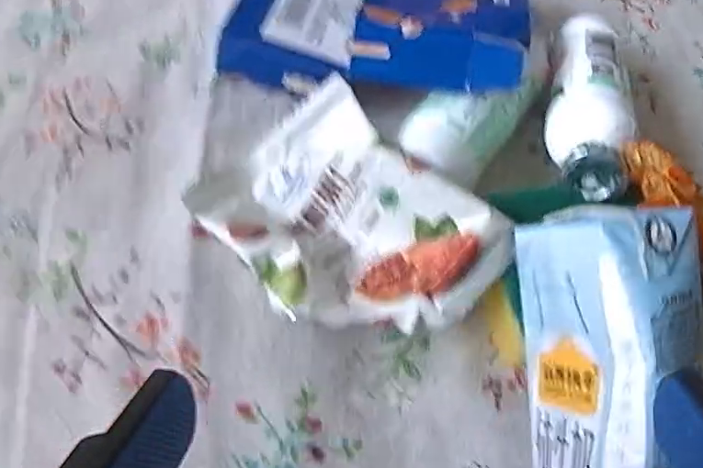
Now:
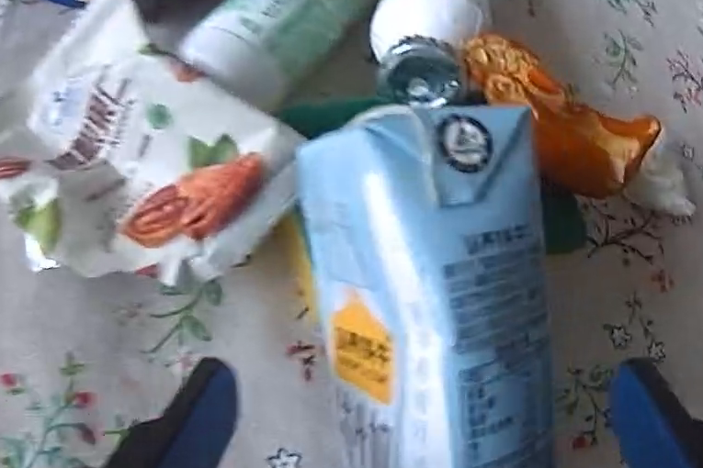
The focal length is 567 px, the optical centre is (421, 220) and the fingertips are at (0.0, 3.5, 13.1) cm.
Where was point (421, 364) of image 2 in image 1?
[627, 383]
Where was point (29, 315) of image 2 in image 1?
[266, 356]
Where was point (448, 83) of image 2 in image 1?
[613, 179]
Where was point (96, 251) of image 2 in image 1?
[336, 306]
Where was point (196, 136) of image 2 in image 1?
[421, 214]
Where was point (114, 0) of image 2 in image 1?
[337, 94]
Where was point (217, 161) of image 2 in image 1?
[439, 236]
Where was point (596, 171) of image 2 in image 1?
out of view
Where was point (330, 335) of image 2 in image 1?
[535, 370]
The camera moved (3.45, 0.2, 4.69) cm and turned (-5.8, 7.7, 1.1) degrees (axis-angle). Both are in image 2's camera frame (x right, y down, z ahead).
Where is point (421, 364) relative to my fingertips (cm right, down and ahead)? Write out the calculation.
Same point in image 1: (627, 383)
Lens distortion: too large to triangulate
Depth: about 9.4 cm
Right of the camera = (x - centre x) * depth / focal length = (421 - 421) * 9.4 / 567 = 0.0 cm
Down from the camera = (y - centre y) * depth / focal length = (364 - 220) * 9.4 / 567 = 2.4 cm
From the fingertips = (right, down, depth) - fingertips = (0.0, 2.4, 9.4) - (0.0, 3.5, 13.1) = (0.0, -1.1, -3.7) cm
Is that point where the fingertips would close? no
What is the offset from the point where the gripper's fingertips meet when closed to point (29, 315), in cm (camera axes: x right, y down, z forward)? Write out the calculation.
Same point in image 1: (266, 356)
Lens distortion: too large to triangulate
Depth: about 13.0 cm
Right of the camera: about -11.0 cm
Down from the camera: about 2.7 cm
From the fingertips = (right, down, depth) - fingertips = (-11.0, 2.7, 13.0) - (0.0, 3.5, 13.1) = (-11.0, -0.8, -0.1) cm
Is that point where the fingertips would close? no
